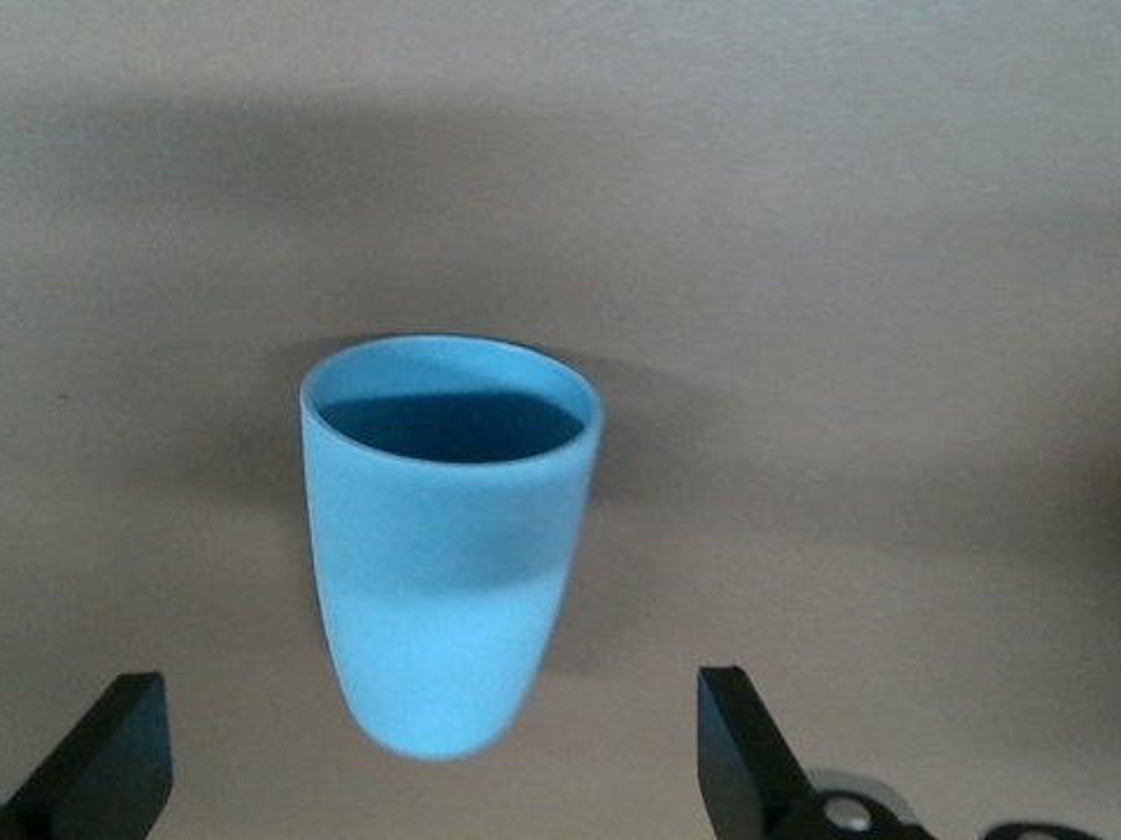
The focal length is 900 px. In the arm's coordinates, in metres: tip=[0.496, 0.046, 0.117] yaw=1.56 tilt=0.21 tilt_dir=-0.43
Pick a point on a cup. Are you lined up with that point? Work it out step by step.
Cup: at (447, 545)
Where the gripper would land: (469, 528)
Gap right in the image: about -0.005 m
Gap up in the image: about -0.005 m
Image right, in the arm's axes = (cos(yaw), sin(yaw)) = (cos(1.56), sin(1.56)) = (0.011, 1.000)
Image up, in the arm's axes = (-sin(yaw), cos(yaw)) = (-1.000, 0.011)
Move = gap right * image right + gap up * image up = -0.005 * (0.011, 1.000) + (-0.005) * (-1.000, 0.011) = (0.005, -0.005) m
New position = tip + move = (0.496, 0.046) + (0.005, -0.005) = (0.501, 0.041) m
Length of the move = sqrt(0.005^2 + (-0.005)^2) = 0.007 m
Lined up (within 0.02 m)? 0.007 < 0.02, so yes
